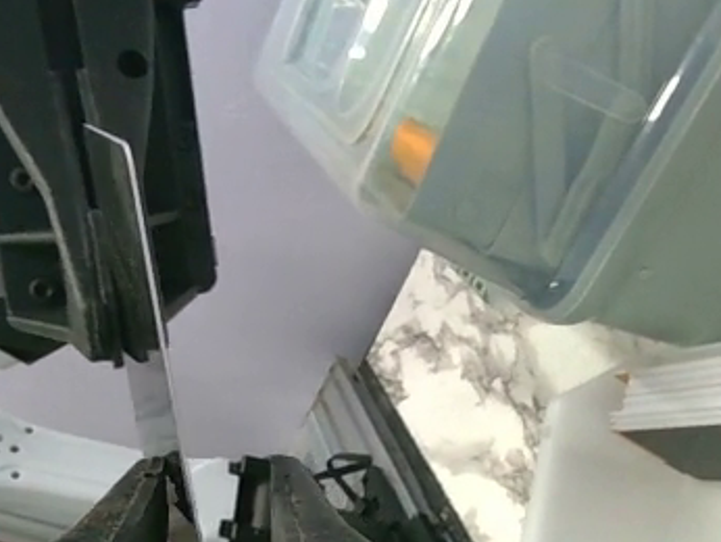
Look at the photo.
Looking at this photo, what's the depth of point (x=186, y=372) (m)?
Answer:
0.858 metres
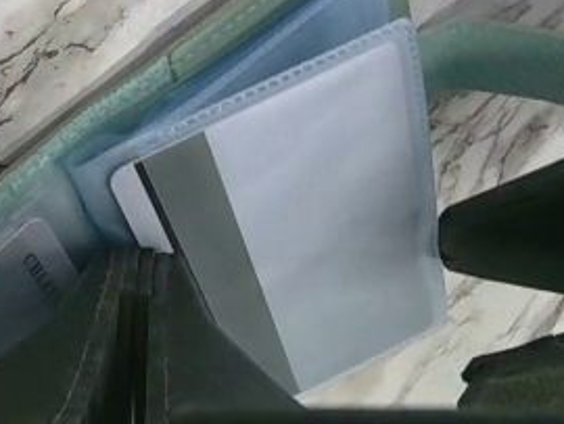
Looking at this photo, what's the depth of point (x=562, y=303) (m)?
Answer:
0.363 metres
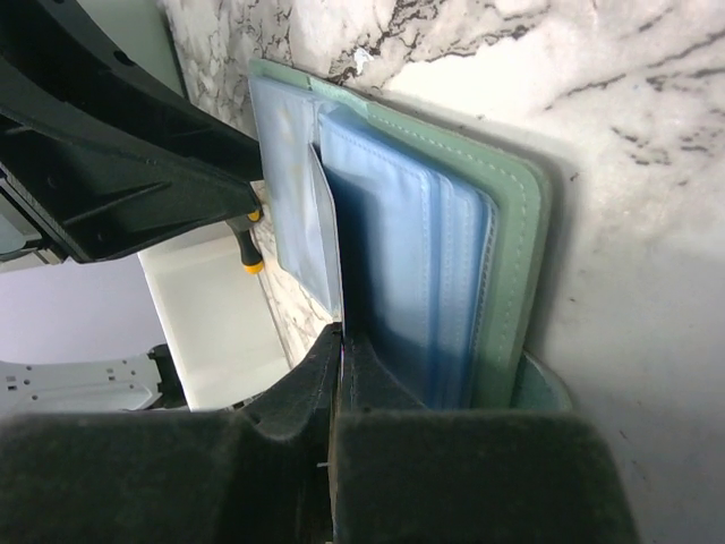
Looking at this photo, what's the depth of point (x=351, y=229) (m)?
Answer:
0.150 metres
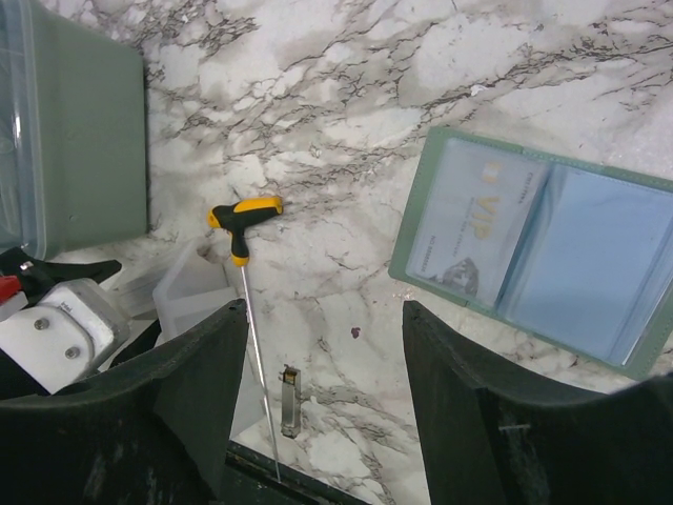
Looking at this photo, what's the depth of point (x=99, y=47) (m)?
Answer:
0.362 metres
